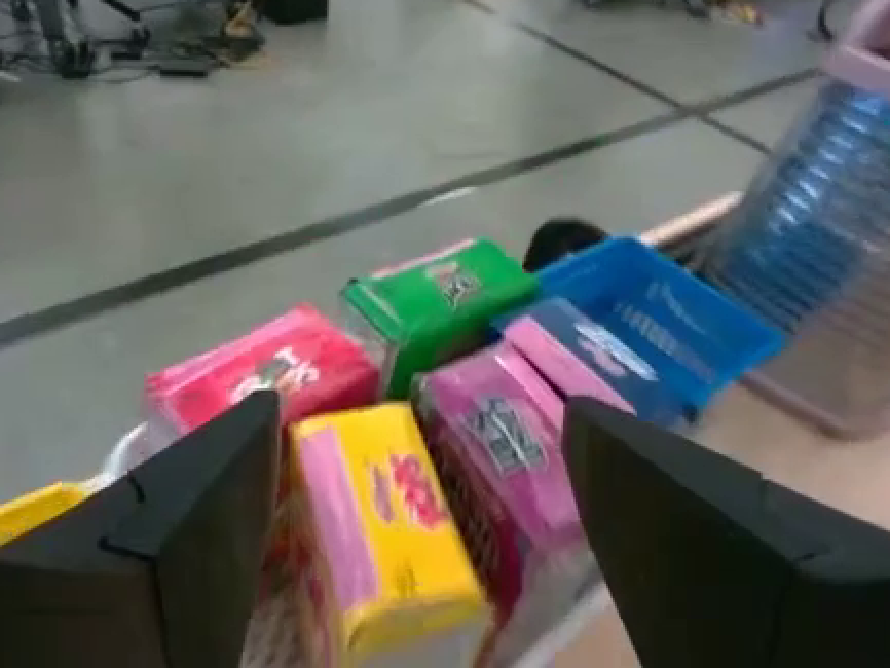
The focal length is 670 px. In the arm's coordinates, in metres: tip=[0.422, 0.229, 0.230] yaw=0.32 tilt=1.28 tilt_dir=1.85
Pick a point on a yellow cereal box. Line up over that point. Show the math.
Yellow cereal box: at (391, 599)
Where the gripper would land: (362, 644)
Offset right in the image ≈ 0.007 m
Offset up in the image ≈ 0.009 m
Image right, in the arm's axes = (cos(yaw), sin(yaw)) = (cos(0.32), sin(0.32)) = (0.949, 0.315)
Image up, in the arm's axes = (-sin(yaw), cos(yaw)) = (-0.315, 0.949)
Move = offset right × image right + offset up × image up = 0.007 × (0.949, 0.315) + 0.009 × (-0.315, 0.949) = (0.004, 0.011) m
Target = tip + move = (0.422, 0.229) + (0.004, 0.011) = (0.426, 0.240) m
Length of the move = √(0.004² + 0.011²) = 0.012 m
Lined up already (within 0.02 m)? 0.012 < 0.02, so yes
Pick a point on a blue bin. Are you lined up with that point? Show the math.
Blue bin: at (701, 340)
Where the gripper would land: (362, 644)
Offset right in the image ≈ 0.213 m
Offset up in the image ≈ 0.229 m
Image right, in the arm's axes = (cos(yaw), sin(yaw)) = (cos(0.32), sin(0.32)) = (0.949, 0.315)
Image up, in the arm's axes = (-sin(yaw), cos(yaw)) = (-0.315, 0.949)
Move = offset right × image right + offset up × image up = 0.213 × (0.949, 0.315) + 0.229 × (-0.315, 0.949) = (0.130, 0.284) m
Target = tip + move = (0.422, 0.229) + (0.130, 0.284) = (0.552, 0.513) m
Length of the move = √(0.130² + 0.284²) = 0.312 m
Lined up (within 0.02 m)? 0.312 ≥ 0.02, so no
